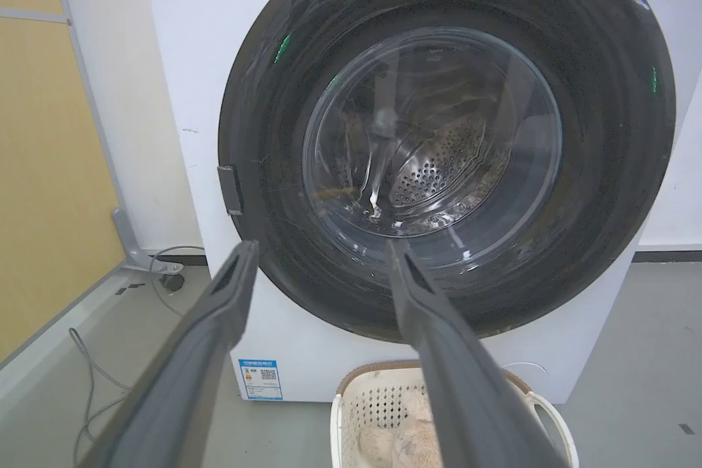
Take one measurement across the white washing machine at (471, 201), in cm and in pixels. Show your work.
True size ≈ 55.1 cm
Edges: (194, 201), (652, 201)
Size in pixels = 652 − 194 = 458 px
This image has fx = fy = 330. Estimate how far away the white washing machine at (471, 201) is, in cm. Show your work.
Distance = focal length × true size / size in pixels = 330 × 55.1 / 458 = 39.7 cm
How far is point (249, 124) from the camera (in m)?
0.369
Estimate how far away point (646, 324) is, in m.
0.785
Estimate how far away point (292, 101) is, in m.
0.370
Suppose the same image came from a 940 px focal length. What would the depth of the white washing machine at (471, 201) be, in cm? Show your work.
Distance = focal length × true size / size in pixels = 940 × 55.1 / 458 = 113.1 cm
